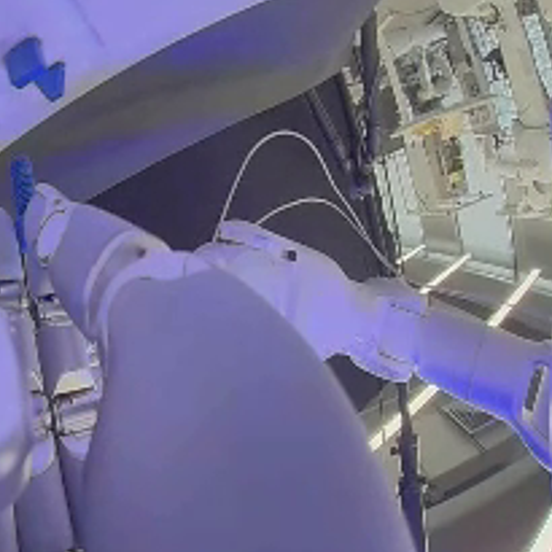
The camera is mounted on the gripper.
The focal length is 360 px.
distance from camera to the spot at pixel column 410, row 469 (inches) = 27.0
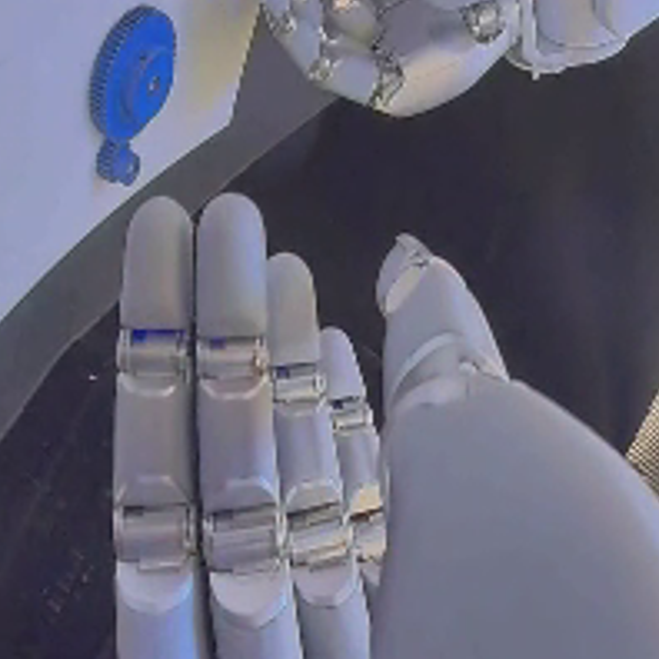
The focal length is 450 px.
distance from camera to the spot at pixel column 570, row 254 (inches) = 37.9
